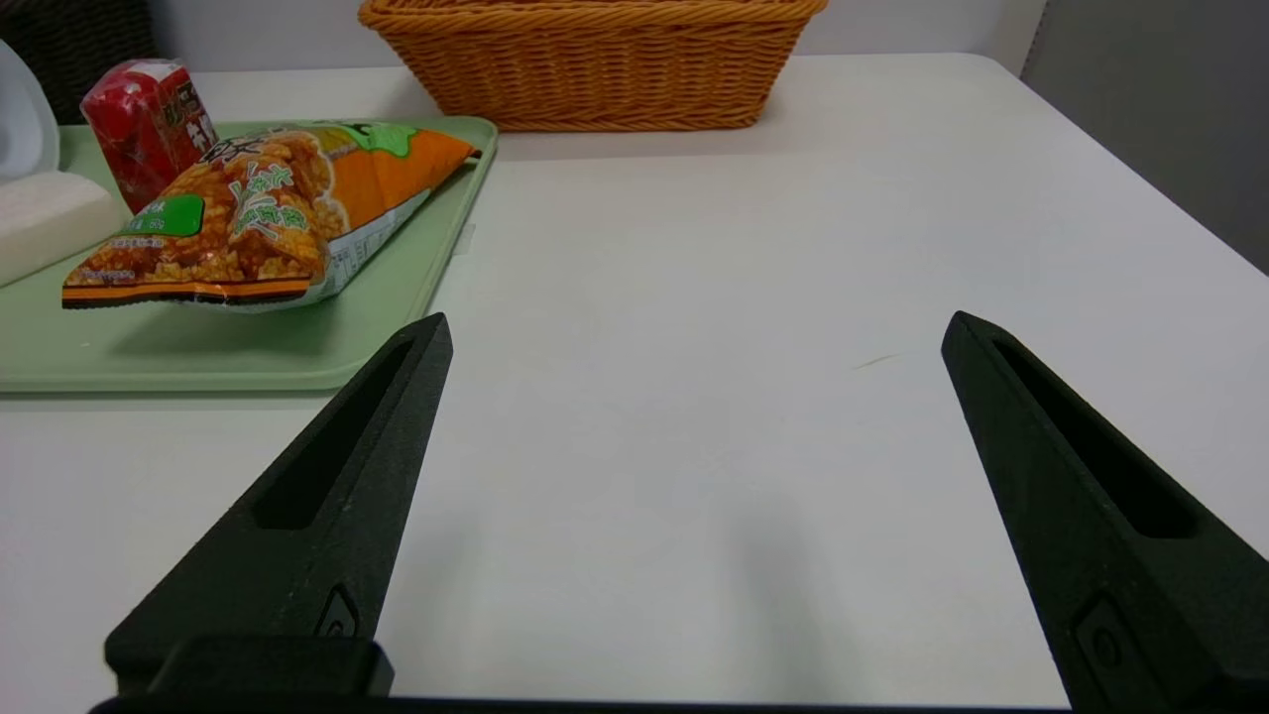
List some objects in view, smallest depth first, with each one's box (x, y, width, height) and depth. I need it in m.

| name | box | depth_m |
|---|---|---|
| orange snack bag | [62, 122, 415, 189] | 0.253 |
| green tray | [0, 117, 497, 276] | 0.286 |
| white sponge block | [0, 172, 127, 114] | 0.331 |
| brown wicker basket | [359, 0, 469, 131] | 0.410 |

